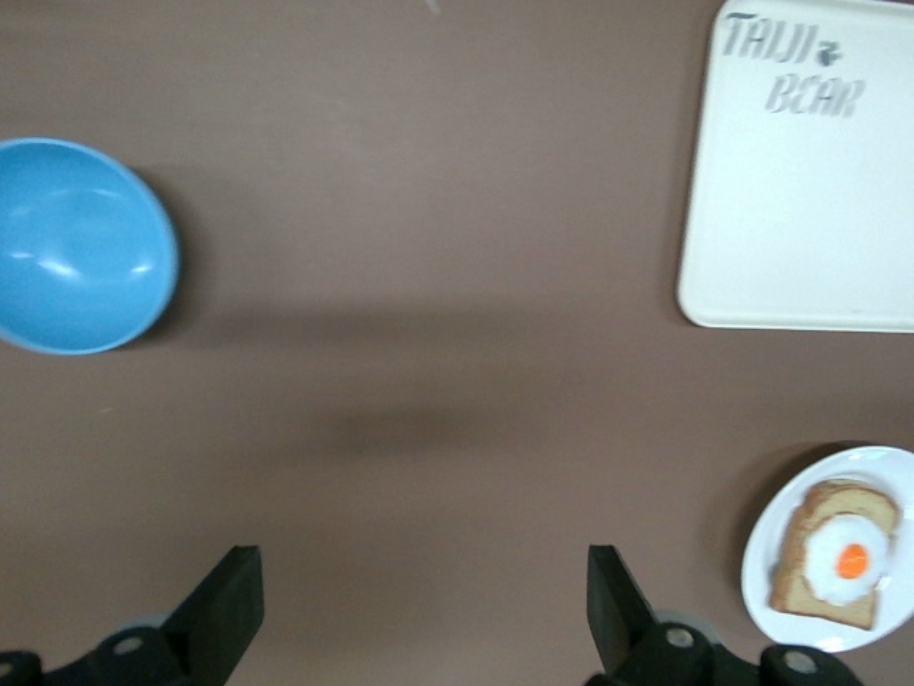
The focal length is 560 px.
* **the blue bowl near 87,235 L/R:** left
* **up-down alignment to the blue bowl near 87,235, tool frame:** up 122 millimetres
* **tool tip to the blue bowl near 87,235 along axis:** 230 millimetres
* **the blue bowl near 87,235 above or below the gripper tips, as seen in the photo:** above
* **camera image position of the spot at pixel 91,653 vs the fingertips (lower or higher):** lower
